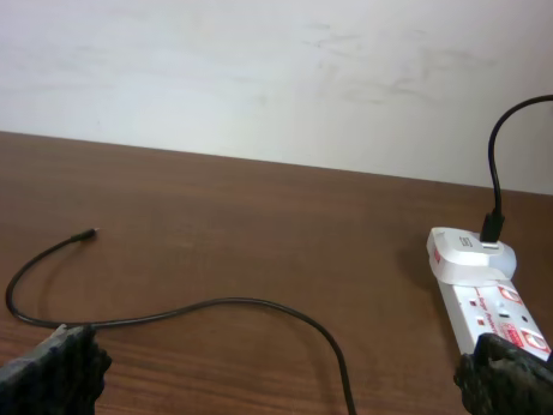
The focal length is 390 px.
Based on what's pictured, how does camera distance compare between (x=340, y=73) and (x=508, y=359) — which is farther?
(x=340, y=73)

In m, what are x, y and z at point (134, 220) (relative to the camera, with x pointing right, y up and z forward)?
(-0.164, -0.015, 0.458)

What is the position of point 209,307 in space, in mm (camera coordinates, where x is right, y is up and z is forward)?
(-58, -88, 343)

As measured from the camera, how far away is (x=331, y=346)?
0.31 meters

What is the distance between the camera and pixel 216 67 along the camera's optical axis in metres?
0.57

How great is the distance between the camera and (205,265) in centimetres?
39.3

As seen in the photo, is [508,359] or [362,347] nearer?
[508,359]

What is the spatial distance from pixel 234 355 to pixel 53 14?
55.6cm

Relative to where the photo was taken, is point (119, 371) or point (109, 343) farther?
point (109, 343)

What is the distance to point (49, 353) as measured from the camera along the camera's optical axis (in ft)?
0.26

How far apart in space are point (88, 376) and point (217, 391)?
20.4 centimetres

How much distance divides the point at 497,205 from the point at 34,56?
66.4cm

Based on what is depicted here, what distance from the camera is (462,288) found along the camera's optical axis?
1.130ft

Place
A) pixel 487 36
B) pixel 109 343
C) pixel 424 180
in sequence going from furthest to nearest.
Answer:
1. pixel 424 180
2. pixel 487 36
3. pixel 109 343

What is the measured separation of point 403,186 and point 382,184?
0.111 ft

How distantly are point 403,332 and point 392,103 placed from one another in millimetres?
356

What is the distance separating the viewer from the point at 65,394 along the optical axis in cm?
8.2

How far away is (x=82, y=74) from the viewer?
0.60 metres

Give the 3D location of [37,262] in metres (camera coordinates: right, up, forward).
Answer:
(-0.229, -0.053, 0.379)

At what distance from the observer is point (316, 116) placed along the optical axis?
58.9 cm

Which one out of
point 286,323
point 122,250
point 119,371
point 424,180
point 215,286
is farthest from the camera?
point 424,180

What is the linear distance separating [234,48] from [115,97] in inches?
8.18

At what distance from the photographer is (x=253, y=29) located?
0.54 metres
